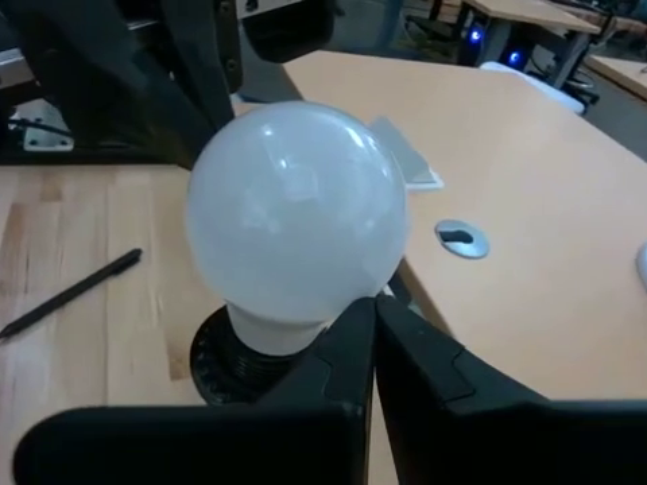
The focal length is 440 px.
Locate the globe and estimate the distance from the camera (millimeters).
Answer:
[295,216], 112 millimeters

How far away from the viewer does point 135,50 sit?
0.459 ft

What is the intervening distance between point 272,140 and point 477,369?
0.08 meters

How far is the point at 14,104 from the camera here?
0.17 metres

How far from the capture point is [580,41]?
264.5 centimetres

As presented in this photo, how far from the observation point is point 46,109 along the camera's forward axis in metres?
0.53

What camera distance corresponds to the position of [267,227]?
0.11m

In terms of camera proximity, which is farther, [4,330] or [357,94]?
[357,94]

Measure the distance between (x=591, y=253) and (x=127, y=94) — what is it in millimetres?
645

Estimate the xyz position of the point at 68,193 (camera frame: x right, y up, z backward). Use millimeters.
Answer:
(-283, 55, -494)

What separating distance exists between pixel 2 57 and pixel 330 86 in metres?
0.76

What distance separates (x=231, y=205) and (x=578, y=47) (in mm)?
3302

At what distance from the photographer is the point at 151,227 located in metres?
0.48

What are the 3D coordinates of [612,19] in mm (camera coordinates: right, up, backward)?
(1735, 1338, -2517)

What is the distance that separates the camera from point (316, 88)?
32.98 inches

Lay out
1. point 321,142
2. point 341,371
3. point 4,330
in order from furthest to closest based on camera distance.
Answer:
1. point 4,330
2. point 321,142
3. point 341,371

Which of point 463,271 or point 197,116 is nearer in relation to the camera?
point 197,116

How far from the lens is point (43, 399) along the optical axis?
0.33 m
